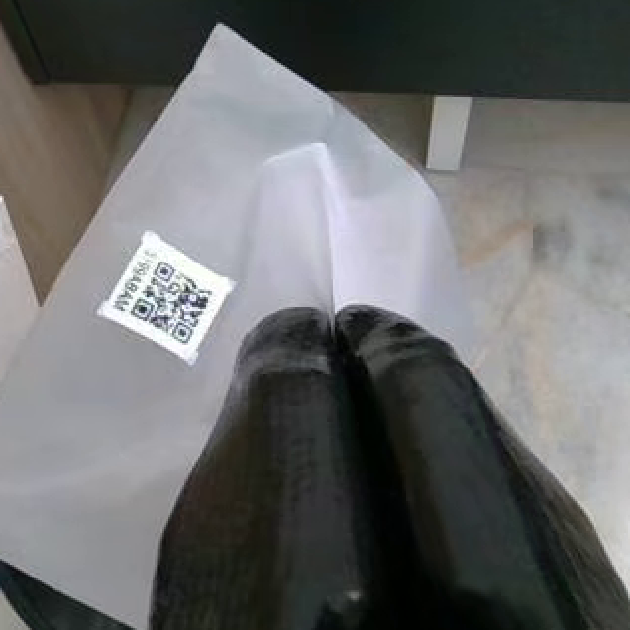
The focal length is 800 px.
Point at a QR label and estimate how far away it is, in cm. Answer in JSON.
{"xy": [165, 296], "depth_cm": 12.3}
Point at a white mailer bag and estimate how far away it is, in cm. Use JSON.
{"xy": [117, 442], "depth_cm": 11.6}
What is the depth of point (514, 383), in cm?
79.3
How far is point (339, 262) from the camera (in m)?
0.129
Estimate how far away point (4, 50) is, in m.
0.704
